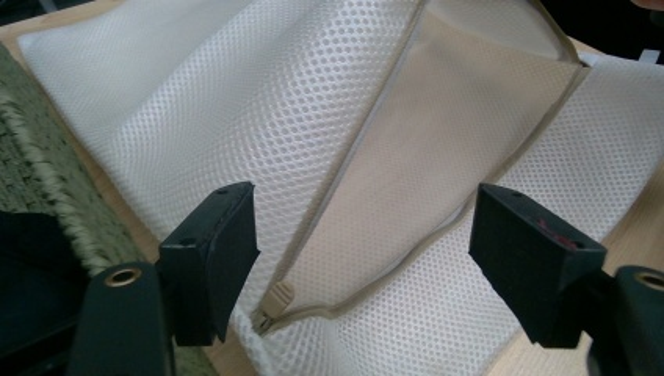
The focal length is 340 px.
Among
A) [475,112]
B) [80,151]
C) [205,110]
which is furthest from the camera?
[475,112]

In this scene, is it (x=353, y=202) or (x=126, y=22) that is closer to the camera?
(x=353, y=202)

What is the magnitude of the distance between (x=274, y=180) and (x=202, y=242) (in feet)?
0.310

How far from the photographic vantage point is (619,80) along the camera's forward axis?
0.905 ft

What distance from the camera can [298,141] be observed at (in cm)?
16.3

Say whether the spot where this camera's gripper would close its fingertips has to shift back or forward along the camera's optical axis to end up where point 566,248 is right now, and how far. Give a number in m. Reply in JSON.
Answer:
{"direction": "back", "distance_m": 0.047}

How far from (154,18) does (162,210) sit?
0.867 ft

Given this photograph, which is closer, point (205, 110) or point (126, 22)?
point (205, 110)

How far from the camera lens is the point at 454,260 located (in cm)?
23.9

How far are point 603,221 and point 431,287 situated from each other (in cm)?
14.6

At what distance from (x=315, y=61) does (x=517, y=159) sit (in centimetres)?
21.2

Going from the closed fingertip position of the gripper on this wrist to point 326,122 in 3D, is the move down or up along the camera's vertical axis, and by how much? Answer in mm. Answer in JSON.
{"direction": "up", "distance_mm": 39}

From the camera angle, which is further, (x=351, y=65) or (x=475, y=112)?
(x=475, y=112)

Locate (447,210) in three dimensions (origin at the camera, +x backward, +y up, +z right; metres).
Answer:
(-0.261, -0.017, 0.088)

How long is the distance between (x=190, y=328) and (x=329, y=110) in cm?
11.6

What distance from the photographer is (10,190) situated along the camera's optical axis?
0.761 feet

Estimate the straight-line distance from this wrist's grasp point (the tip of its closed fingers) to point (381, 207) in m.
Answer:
0.148

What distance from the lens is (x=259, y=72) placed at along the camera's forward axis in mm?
190

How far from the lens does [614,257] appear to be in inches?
10.14

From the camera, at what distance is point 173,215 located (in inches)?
7.55

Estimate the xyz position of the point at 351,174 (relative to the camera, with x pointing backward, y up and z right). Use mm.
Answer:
(-274, 11, 15)

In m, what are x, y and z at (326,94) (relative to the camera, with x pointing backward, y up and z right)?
(-0.162, 0.045, -0.003)

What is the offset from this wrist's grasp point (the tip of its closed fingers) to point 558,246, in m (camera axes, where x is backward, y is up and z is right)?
(0.045, -0.004, 0.036)

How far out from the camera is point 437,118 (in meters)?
0.315

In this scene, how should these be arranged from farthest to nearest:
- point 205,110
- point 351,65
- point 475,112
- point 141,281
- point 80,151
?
point 475,112 > point 80,151 > point 205,110 > point 351,65 > point 141,281

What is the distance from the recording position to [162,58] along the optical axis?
332 millimetres

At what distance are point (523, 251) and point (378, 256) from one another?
0.162 meters
